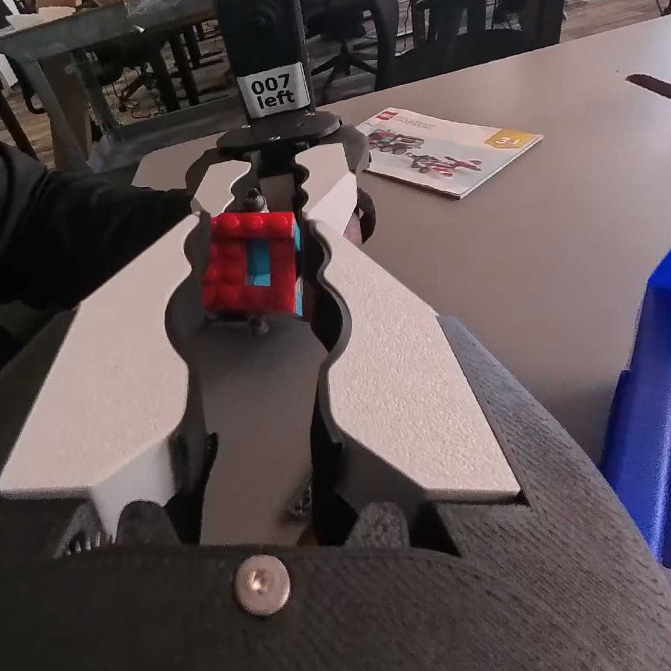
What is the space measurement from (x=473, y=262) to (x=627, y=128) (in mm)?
234

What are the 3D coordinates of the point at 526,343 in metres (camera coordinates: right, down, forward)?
(0.109, 0.001, 0.300)

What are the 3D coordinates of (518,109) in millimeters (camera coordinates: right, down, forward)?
(195, -250, 513)

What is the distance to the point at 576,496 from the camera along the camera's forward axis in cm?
7.4

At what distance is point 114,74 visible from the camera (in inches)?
94.70

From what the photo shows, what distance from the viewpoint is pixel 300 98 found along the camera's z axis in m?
0.27

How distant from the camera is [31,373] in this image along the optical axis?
0.245 ft

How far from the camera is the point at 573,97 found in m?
0.51

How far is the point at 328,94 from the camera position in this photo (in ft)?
9.23

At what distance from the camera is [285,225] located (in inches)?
5.67

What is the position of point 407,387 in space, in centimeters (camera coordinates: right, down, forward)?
(1.1, 0.8, 8.5)

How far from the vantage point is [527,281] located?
0.34 m

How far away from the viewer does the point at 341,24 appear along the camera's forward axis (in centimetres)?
271.9
